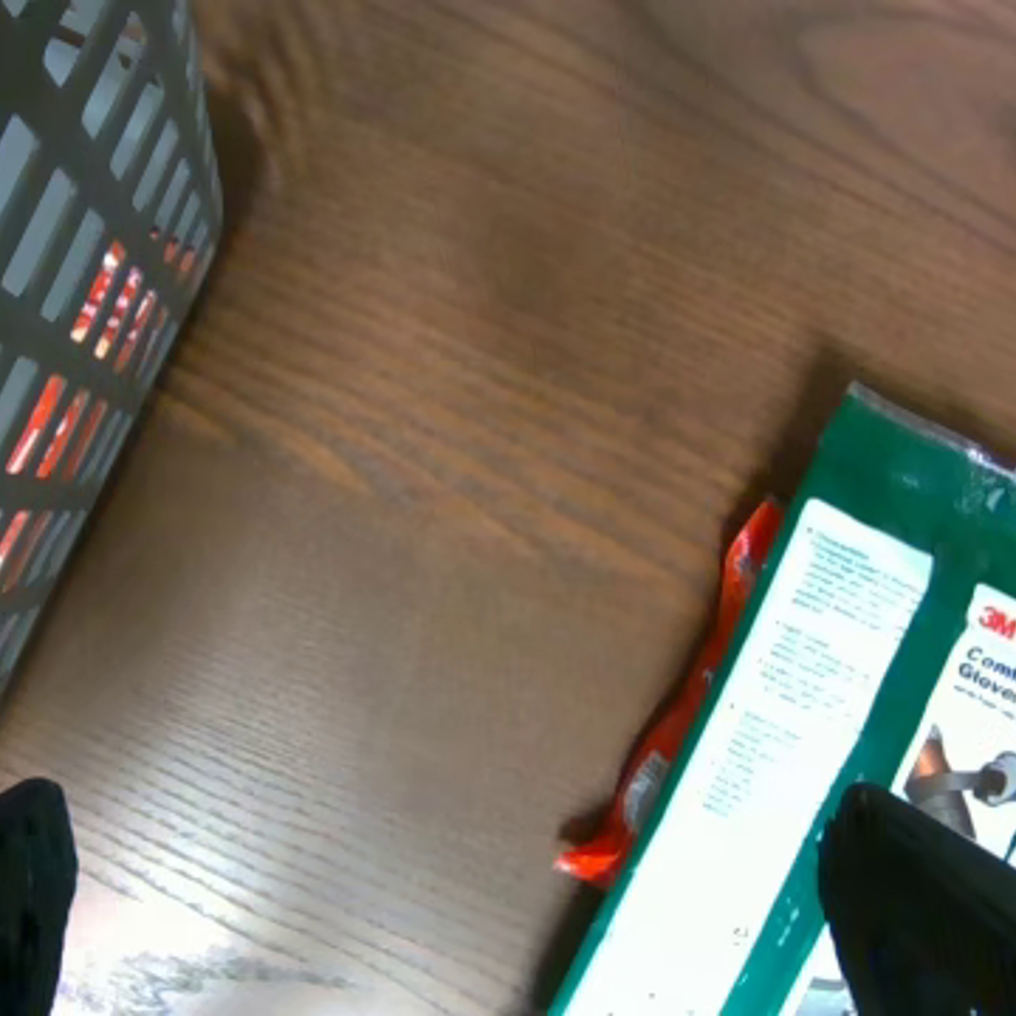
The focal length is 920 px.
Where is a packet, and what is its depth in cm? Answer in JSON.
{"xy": [958, 591], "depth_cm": 33.0}
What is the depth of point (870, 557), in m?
0.328
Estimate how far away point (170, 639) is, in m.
0.363
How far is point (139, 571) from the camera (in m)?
0.364
